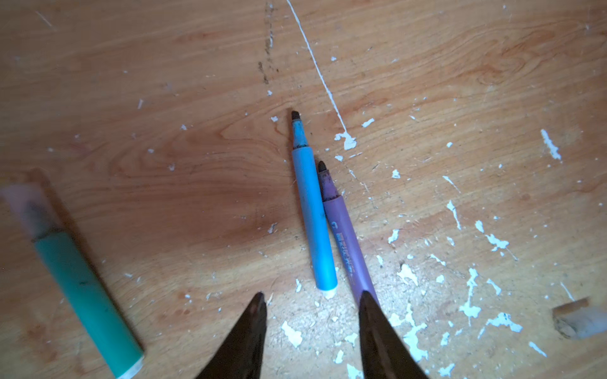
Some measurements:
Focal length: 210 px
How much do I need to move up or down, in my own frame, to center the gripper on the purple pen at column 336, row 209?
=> Up by 0.005 m.
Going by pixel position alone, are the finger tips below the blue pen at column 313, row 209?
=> Yes.
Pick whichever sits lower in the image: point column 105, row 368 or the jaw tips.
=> Point column 105, row 368.
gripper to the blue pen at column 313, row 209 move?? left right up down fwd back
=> Right by 0.005 m, up by 0.006 m, forward by 0.062 m.
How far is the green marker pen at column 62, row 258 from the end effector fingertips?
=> 0.158 m.
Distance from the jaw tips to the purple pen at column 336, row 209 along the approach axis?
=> 0.063 m.
